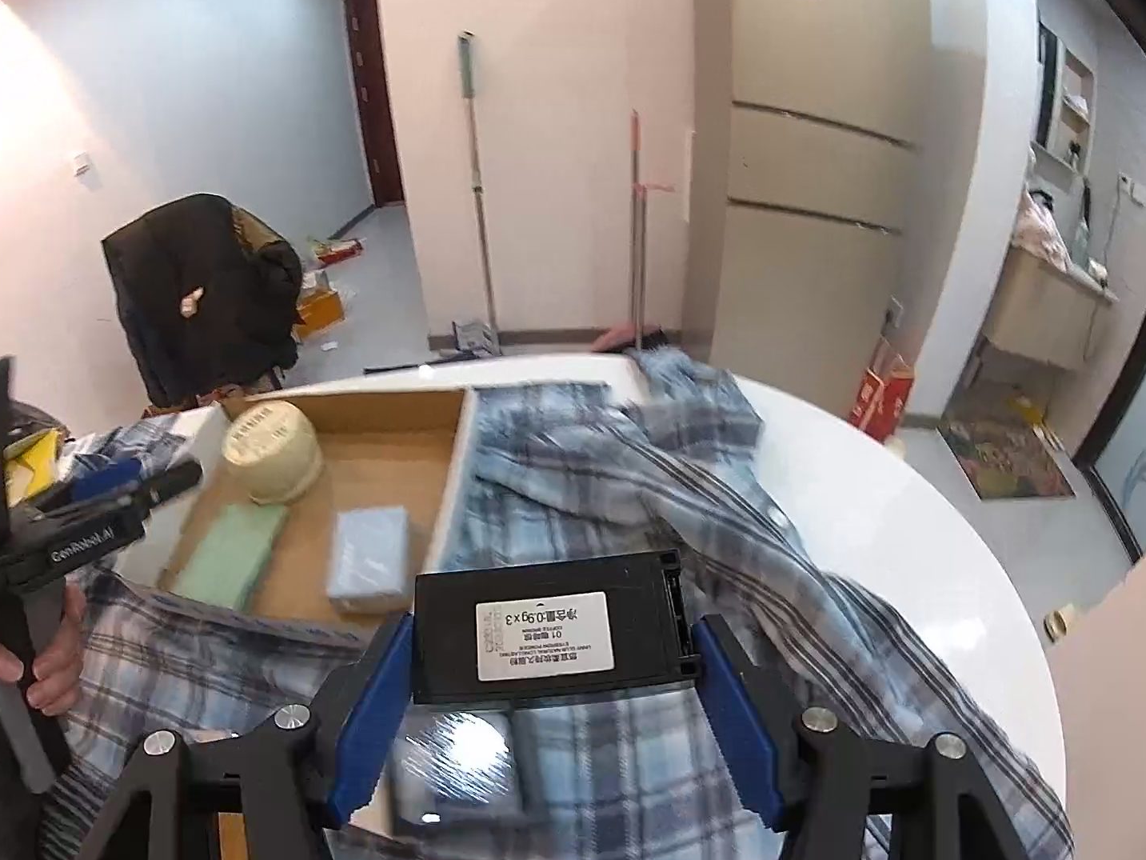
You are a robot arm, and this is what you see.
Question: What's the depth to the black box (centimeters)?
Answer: 11

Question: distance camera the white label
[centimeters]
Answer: 11

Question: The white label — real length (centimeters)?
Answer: 3

